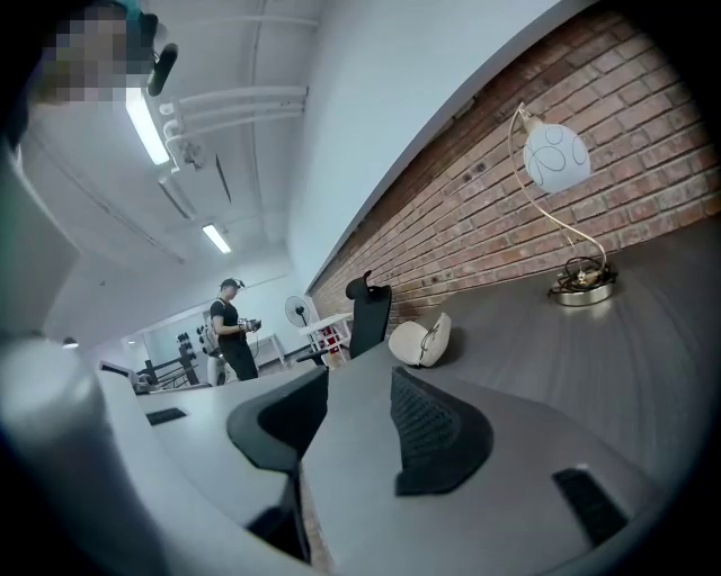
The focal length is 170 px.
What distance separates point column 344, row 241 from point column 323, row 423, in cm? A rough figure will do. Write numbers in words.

one hundred fifty-one centimetres

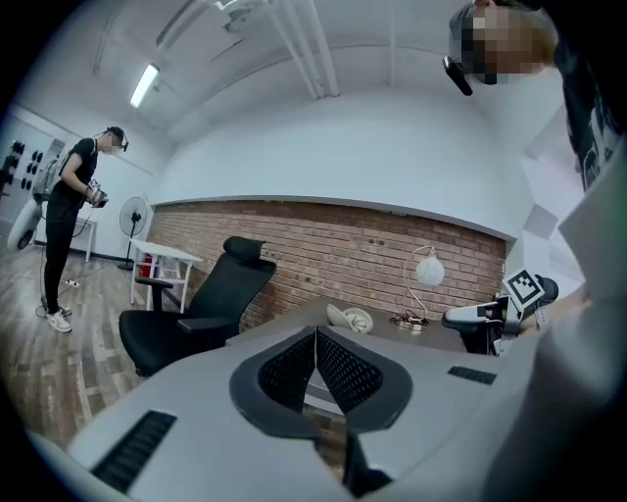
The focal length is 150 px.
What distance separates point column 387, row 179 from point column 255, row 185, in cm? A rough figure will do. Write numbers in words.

one hundred eleven centimetres

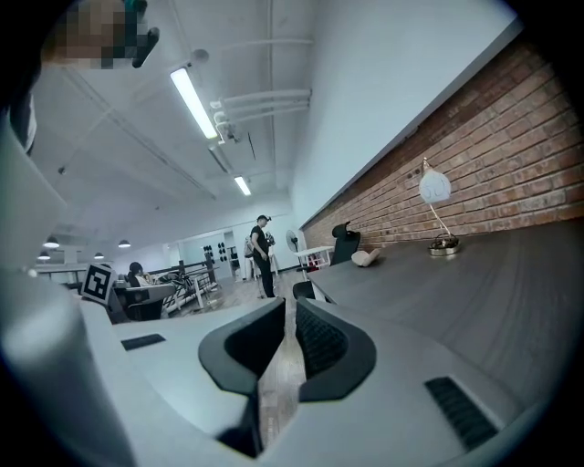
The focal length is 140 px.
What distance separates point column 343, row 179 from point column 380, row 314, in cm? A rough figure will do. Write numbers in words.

one hundred forty-one centimetres

